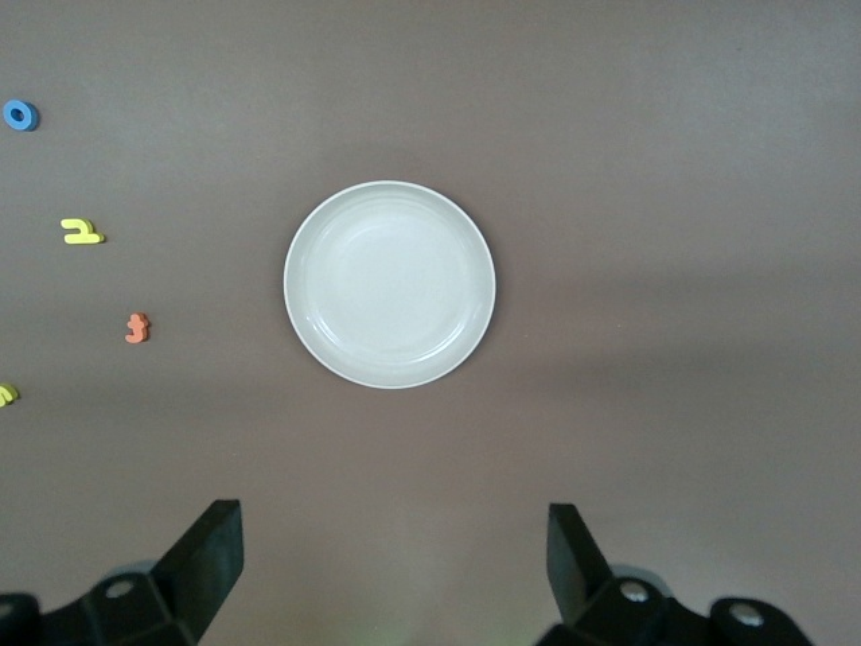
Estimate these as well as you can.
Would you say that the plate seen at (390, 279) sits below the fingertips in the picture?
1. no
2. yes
1
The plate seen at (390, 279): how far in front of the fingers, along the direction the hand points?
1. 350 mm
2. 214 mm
1
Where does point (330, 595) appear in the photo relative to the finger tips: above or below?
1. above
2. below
2
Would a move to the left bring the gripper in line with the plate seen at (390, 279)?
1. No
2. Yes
2
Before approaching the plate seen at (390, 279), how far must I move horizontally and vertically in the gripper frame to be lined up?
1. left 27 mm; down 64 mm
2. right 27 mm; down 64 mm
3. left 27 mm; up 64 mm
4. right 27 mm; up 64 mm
3
